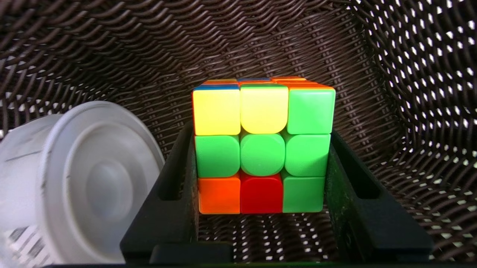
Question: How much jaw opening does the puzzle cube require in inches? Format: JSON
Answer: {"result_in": 0.8}

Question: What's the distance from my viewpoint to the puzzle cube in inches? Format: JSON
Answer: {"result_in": 4.2}

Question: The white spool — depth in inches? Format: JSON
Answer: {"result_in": 4.5}

